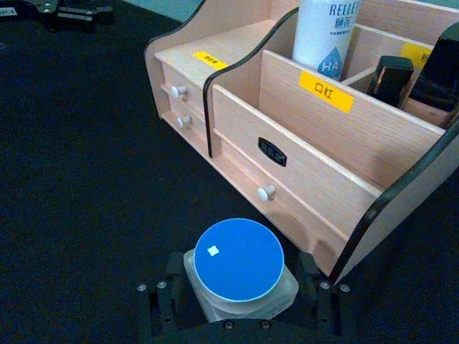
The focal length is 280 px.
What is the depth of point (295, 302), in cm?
20.7
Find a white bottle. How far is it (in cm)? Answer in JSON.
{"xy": [325, 21], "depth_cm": 20.4}
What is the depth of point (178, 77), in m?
0.291
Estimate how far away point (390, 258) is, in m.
0.224
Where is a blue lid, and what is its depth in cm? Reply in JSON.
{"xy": [238, 254], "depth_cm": 16.2}
